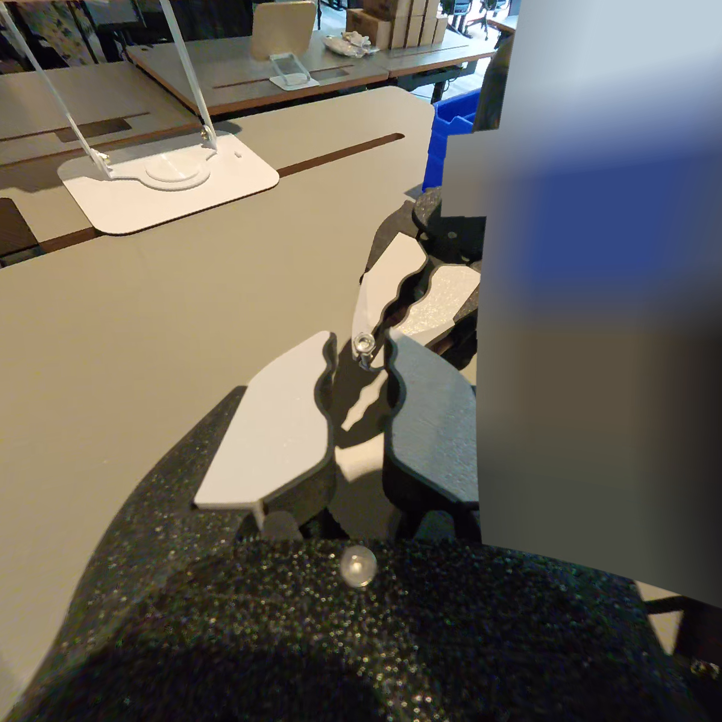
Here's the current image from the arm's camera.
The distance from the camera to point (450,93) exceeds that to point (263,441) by 347.7 centimeters.
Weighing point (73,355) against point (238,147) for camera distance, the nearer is point (73,355).
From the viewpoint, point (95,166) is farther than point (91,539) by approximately 16.6 centimeters.
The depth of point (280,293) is 31.2 centimeters.
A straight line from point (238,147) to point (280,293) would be 28.8 centimeters long.
